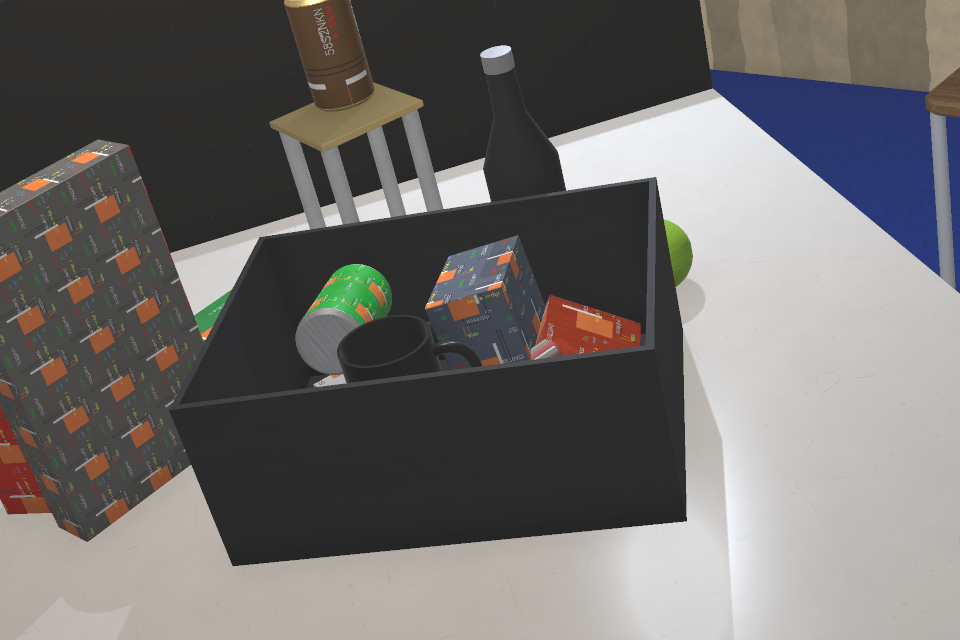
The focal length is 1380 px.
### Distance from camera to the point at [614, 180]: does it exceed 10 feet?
No.

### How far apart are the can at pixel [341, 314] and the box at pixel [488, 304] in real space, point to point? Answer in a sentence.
A straight line from the can at pixel [341, 314] to the box at pixel [488, 304] would be 0.5 feet long.

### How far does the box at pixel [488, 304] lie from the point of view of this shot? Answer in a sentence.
From the look of it, the box at pixel [488, 304] is 3.9 feet from the camera.

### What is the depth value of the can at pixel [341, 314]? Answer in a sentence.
The can at pixel [341, 314] is at a depth of 4.1 feet.

